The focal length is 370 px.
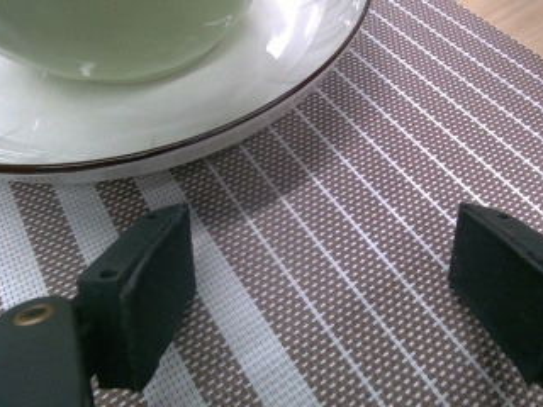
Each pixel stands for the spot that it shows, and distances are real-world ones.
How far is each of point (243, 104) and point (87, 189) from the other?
5.9 cm

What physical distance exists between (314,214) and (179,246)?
0.045 m

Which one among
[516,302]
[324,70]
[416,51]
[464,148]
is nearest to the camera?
[516,302]

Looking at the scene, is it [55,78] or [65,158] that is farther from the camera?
[55,78]

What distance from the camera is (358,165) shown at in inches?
4.78

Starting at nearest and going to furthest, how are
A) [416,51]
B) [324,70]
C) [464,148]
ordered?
[324,70], [464,148], [416,51]

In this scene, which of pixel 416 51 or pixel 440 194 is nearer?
pixel 440 194

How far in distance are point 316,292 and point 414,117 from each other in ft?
0.246

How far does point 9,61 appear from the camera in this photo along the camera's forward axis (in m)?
0.140

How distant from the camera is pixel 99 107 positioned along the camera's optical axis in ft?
0.428

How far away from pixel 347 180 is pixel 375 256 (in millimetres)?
27

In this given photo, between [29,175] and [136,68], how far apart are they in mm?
51

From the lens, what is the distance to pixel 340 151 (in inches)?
4.90

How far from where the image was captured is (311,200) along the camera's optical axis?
0.378 ft

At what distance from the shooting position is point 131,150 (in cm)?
11.4

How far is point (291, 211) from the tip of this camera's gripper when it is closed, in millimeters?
10

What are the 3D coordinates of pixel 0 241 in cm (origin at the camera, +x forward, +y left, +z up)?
(11.2, 8.0, -1.1)

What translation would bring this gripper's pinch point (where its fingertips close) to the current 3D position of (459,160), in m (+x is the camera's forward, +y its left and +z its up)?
(0.009, -0.048, 0.021)

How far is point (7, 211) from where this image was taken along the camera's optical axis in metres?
0.117

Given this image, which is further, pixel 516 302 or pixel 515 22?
pixel 515 22

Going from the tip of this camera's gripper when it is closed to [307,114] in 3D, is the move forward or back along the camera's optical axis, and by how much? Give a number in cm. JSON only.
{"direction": "forward", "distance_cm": 2.1}

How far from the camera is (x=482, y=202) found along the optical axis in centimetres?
11.3

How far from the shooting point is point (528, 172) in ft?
0.388

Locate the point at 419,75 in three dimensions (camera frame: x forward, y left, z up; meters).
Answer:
(0.142, -0.059, 0.051)

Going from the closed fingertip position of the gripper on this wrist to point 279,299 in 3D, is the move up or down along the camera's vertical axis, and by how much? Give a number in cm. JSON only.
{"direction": "down", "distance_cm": 2.0}

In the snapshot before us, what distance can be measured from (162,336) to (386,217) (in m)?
0.072

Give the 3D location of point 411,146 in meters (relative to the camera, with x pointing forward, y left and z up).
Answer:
(0.125, -0.048, 0.020)
